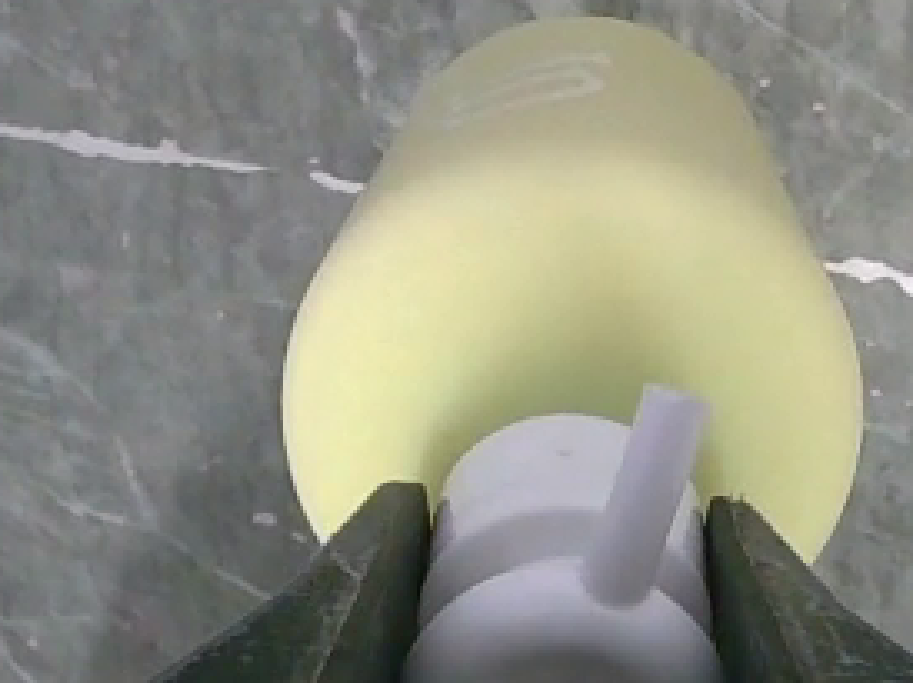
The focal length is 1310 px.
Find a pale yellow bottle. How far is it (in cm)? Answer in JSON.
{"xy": [571, 234], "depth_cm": 15.2}
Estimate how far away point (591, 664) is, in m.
0.110
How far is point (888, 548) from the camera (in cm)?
35.9
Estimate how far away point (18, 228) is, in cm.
35.9
